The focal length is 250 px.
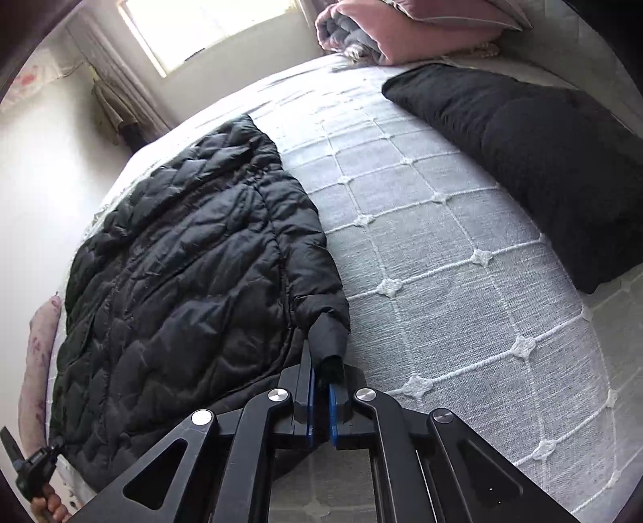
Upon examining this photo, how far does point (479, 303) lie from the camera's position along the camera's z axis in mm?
124

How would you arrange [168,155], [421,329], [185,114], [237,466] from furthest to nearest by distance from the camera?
[185,114] → [168,155] → [421,329] → [237,466]

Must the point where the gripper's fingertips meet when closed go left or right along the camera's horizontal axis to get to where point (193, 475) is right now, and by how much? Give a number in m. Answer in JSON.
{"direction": "left", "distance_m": 0.033}

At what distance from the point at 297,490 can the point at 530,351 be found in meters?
0.15

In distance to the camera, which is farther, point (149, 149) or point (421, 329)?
point (149, 149)

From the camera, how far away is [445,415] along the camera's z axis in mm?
64

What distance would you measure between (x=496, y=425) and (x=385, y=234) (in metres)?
0.14

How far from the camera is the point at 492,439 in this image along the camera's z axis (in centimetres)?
8.5

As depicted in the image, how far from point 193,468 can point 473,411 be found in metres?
0.12

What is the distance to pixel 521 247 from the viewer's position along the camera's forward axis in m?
0.13

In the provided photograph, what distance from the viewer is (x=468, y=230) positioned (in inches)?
5.88

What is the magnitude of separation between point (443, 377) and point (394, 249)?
0.293 feet

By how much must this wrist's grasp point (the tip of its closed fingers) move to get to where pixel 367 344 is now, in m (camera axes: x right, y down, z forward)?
(0.025, -0.001, 0.008)

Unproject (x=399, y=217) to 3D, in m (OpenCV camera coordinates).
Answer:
(0.057, -0.048, 0.175)

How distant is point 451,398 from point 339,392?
69mm

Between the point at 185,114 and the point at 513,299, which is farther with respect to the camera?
the point at 185,114

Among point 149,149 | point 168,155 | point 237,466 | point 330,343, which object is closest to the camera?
point 237,466

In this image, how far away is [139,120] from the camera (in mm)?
1354

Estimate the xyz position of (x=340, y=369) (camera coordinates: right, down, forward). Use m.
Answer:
(0.007, 0.033, 0.091)

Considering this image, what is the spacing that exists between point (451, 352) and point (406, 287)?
49 mm

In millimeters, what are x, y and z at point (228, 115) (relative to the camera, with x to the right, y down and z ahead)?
(-307, -543, 633)

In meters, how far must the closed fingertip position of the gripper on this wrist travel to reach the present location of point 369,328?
0.03

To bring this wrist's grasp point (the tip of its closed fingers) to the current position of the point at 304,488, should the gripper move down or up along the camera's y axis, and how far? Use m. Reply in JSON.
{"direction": "down", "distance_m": 0.080}

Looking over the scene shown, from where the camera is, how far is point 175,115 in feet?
5.46

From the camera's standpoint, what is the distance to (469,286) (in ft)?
0.43

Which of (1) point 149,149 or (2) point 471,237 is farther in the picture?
(1) point 149,149

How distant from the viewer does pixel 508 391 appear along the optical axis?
0.310 feet
